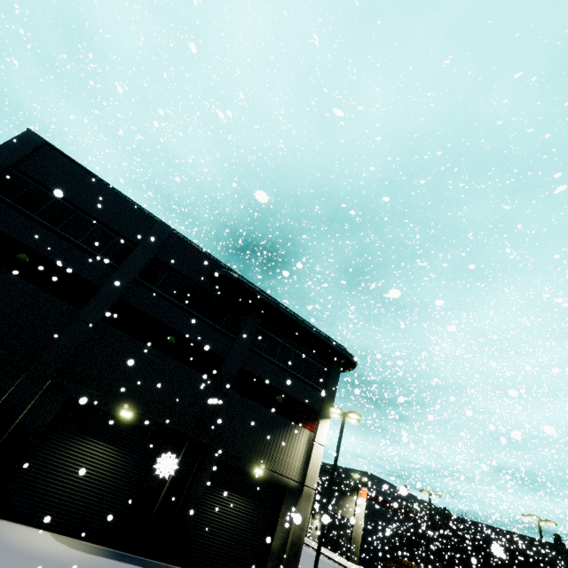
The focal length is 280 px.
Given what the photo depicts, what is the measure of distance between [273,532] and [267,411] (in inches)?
247

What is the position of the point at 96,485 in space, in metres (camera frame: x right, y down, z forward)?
(-8.42, 9.02, 12.74)

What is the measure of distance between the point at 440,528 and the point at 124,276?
6433cm

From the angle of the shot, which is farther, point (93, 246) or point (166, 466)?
point (93, 246)

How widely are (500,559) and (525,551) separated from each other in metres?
11.1

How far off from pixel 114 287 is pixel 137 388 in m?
5.44

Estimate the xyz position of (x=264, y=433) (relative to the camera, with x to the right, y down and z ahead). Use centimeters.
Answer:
(-118, 922, 1752)

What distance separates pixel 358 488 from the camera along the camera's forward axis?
4225cm

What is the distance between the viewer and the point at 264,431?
57.5 ft

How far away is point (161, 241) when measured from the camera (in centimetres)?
1772

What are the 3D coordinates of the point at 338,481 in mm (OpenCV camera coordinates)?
(9171, 33179, 47719)

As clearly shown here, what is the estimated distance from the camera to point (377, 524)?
42.0 meters

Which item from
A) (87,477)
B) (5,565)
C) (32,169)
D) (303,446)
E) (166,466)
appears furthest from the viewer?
(303,446)

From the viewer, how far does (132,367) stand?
14750mm

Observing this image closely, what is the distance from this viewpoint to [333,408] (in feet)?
65.0

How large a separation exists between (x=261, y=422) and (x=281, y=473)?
3191mm

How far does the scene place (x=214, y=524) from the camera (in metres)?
14.7

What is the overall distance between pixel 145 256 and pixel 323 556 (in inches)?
1661

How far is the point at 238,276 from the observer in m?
18.8

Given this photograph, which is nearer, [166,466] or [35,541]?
[166,466]

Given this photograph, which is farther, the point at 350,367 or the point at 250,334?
the point at 350,367

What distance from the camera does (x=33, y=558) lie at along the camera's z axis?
8945 mm

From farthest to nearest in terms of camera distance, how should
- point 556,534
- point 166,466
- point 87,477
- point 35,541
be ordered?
point 556,534
point 87,477
point 35,541
point 166,466
